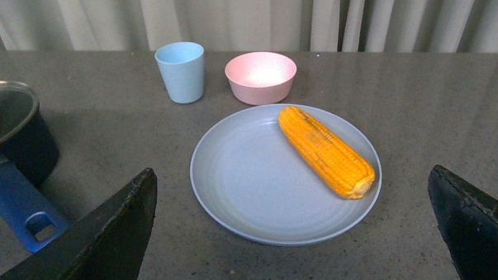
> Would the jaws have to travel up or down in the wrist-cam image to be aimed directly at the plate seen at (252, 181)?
down
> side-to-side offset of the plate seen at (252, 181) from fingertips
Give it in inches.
left 0.9 inches
